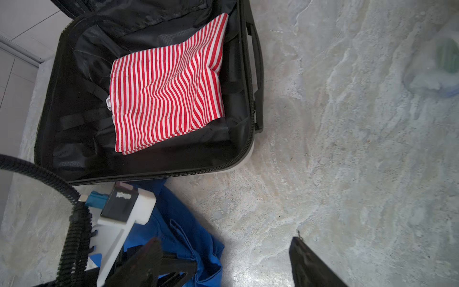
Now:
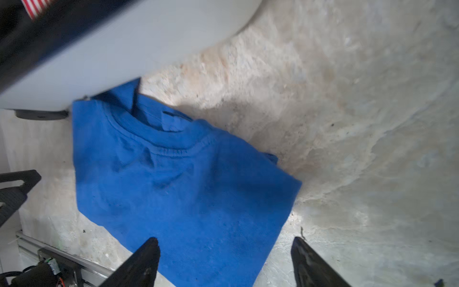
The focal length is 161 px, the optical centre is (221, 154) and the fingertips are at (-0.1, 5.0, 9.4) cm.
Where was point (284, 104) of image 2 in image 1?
[257, 202]
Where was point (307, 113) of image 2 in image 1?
[268, 209]
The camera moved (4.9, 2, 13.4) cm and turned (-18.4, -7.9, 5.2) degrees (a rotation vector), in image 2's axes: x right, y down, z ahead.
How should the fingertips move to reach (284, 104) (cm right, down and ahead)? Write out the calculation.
Same point in image 1: (257, 202)
Lens distortion: small, but non-square pixels can throw off triangulation
Depth: about 13.2 cm
Right of the camera: about 5.2 cm
Down from the camera: about -3.9 cm
Offset = (right, down, depth) - fingertips = (5.2, -3.9, 13.2) - (-0.1, 5.0, 9.4) = (5.3, -8.9, 3.8) cm
Between the fingers? no
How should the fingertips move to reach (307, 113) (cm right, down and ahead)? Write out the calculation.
Same point in image 1: (268, 209)
Lens distortion: small, but non-square pixels can throw off triangulation
Depth: about 12.6 cm
Right of the camera = (x - centre x) * depth / focal length = (307 - 221) * 12.6 / 161 = 6.7 cm
Down from the camera = (y - centre y) * depth / focal length = (113 - 154) * 12.6 / 161 = -3.2 cm
Offset = (right, down, depth) - fingertips = (6.7, -3.2, 12.6) - (-0.1, 5.0, 9.4) = (6.8, -8.2, 3.2) cm
Between the fingers? no
